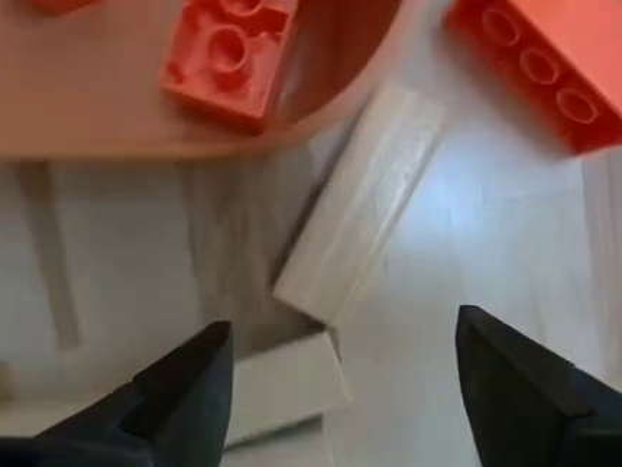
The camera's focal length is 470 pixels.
[request] Give me the width of the plain light-wood block near (398, 129), please. Give it in cm.
[reply] 2.5
[request] The plain light-wood block near (398, 129): how long in cm?
[reply] 7.6
[request] From the camera, how far is the plain light-wood block near (398, 129) in cm?
[reply] 14.6
